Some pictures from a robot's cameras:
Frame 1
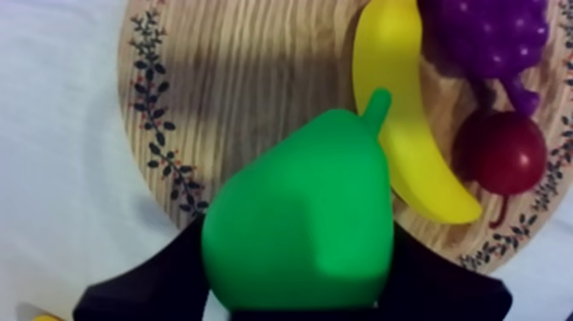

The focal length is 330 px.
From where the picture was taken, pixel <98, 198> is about 8.9 inches away.
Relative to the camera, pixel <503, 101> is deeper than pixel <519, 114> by 1.1 inches.
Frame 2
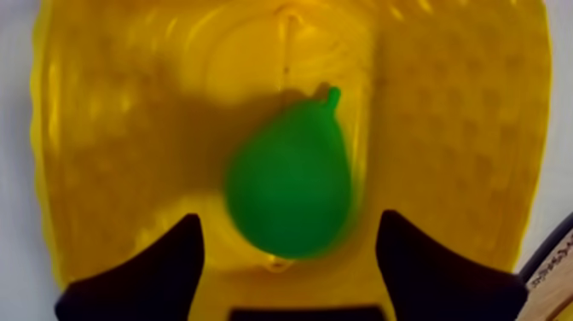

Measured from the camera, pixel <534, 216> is 9.7 inches away.
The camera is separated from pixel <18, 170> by 7.3 inches.
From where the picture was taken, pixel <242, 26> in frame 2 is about 7.0 inches away.
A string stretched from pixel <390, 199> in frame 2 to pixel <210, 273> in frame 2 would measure 5.3 inches.
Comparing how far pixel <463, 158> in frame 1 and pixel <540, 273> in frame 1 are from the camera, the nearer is pixel <463, 158> in frame 1.
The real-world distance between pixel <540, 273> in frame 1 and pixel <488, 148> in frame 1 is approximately 7.3 inches.
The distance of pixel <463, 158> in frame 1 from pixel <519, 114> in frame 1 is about 2.0 inches.
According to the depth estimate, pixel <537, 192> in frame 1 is 7.6 inches from the camera.
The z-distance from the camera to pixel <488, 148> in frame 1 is 6.2 inches.
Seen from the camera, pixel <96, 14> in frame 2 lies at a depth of 3.8 inches.
